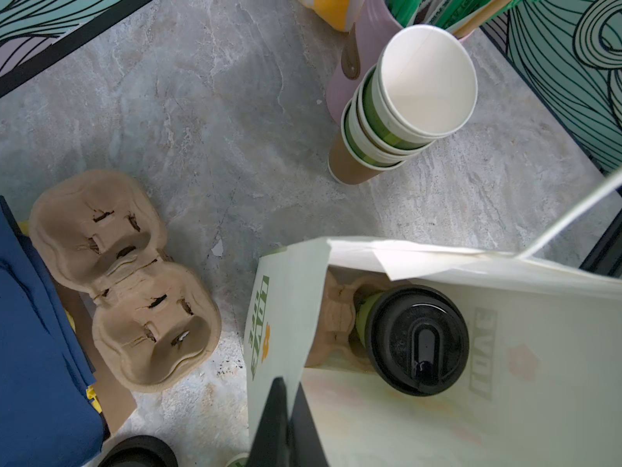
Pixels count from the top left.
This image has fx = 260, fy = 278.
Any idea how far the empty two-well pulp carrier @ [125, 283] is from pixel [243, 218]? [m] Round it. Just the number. 0.15
